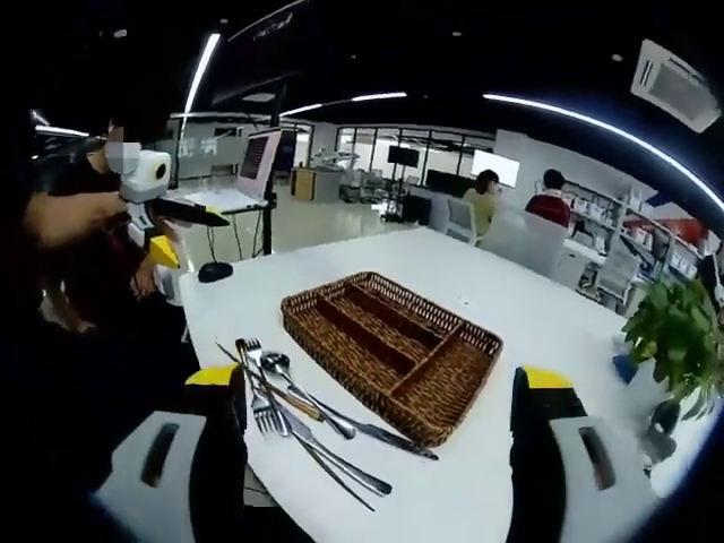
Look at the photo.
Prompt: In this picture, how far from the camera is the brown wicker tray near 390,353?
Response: 0.359 meters.

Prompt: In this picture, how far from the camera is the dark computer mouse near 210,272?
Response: 0.491 meters.

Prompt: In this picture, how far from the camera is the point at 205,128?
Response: 3.909 meters.

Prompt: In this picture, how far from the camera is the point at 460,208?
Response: 2.181 meters.

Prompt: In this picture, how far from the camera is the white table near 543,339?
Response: 0.479 meters.

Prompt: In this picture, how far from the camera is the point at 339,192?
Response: 5.123 meters.

